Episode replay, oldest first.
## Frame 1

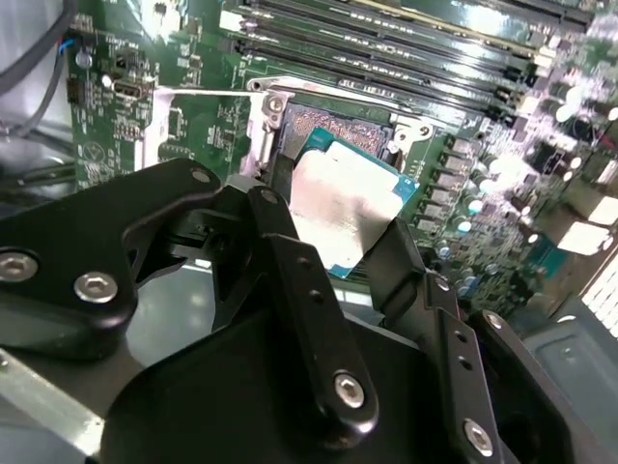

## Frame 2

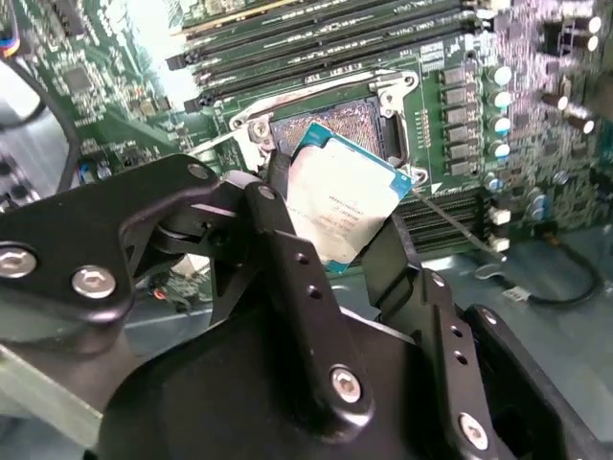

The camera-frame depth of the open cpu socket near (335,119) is 20.6 cm.
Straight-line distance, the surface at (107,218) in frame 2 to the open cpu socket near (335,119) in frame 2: 15.2 cm.
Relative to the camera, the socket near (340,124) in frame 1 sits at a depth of 20.7 cm.
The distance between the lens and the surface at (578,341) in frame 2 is 18.3 cm.
